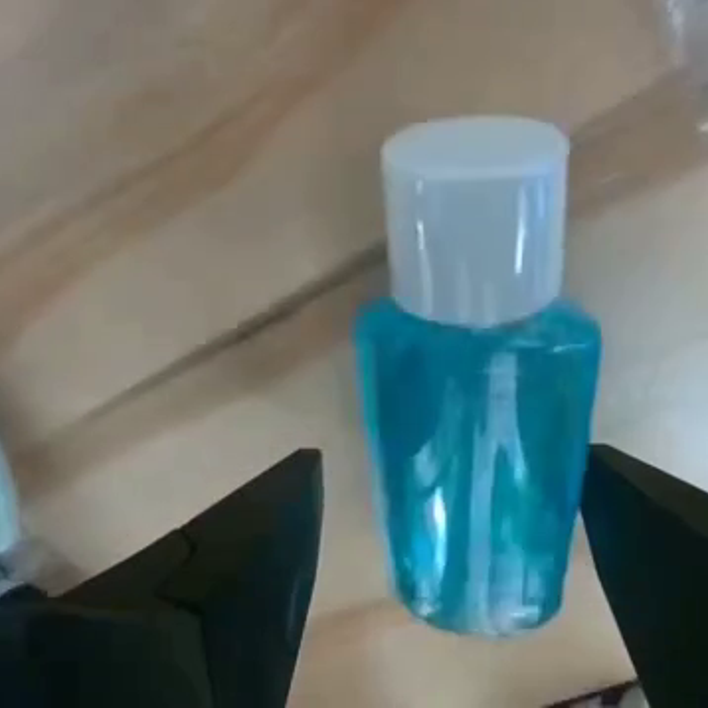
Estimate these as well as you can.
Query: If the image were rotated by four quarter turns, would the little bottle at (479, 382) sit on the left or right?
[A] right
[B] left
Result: A
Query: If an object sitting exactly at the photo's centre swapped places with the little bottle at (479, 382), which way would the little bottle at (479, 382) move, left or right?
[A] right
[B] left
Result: B
